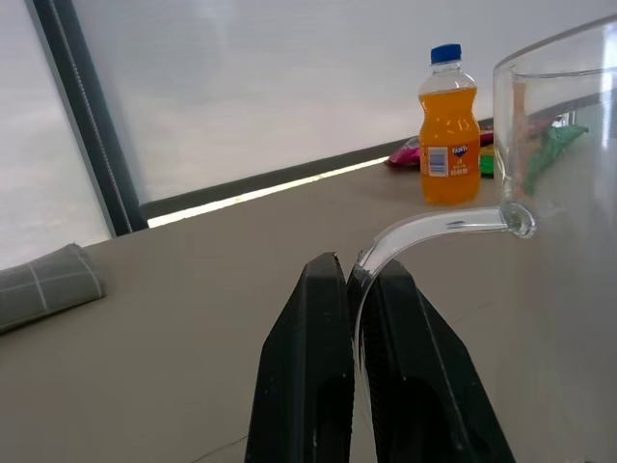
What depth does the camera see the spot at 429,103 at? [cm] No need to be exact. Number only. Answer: 39
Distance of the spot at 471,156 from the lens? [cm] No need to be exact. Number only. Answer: 39
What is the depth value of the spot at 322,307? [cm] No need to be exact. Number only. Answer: 7
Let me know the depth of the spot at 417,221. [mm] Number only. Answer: 82
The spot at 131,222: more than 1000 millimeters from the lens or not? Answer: no
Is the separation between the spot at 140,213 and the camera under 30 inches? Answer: yes
